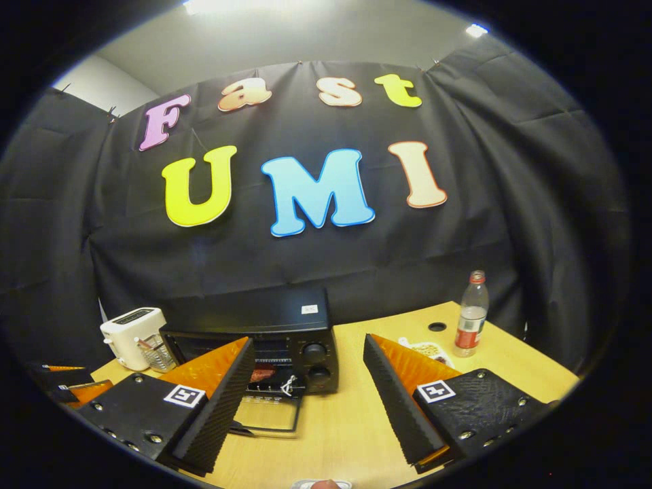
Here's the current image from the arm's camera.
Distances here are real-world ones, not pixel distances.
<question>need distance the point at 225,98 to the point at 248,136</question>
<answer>12 in</answer>
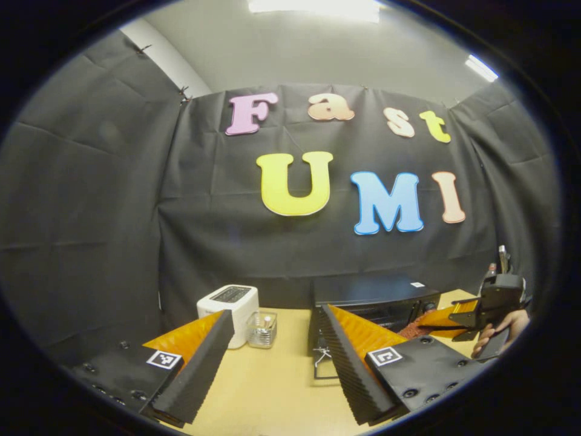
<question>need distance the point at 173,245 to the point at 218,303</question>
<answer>21 in</answer>
